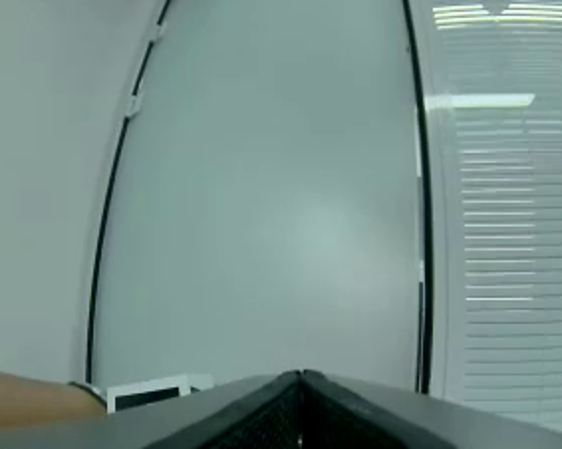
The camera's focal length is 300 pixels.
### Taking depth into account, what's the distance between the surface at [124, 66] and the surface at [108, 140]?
10.7 inches

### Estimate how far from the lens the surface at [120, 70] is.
35.6 inches

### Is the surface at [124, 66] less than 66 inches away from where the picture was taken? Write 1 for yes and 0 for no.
1

